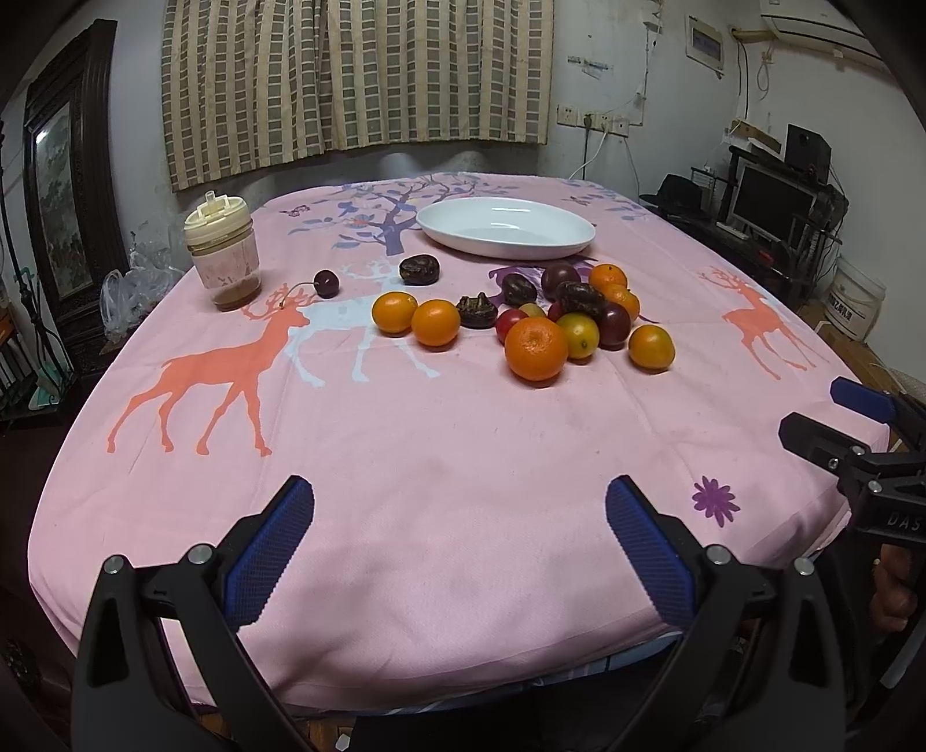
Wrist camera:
Horizontal move in the image needed to bring the white oval dish at x=507, y=227 to the smaller orange at x=653, y=347: right.
For the lidded jar to get to the yellow-green fruit at x=579, y=334, it must be dragged across the image to the right.
The single cherry, as compared with the yellow-green fruit at x=579, y=334, is found further to the left in the image.
The single cherry, as compared with the large orange at x=537, y=349, is found further to the left in the image.
the single cherry is the destination; in depth from the camera, the white oval dish at x=507, y=227 goes closer
Pushing the white oval dish at x=507, y=227 to the smaller orange at x=653, y=347 moves it, in depth from the camera, closer
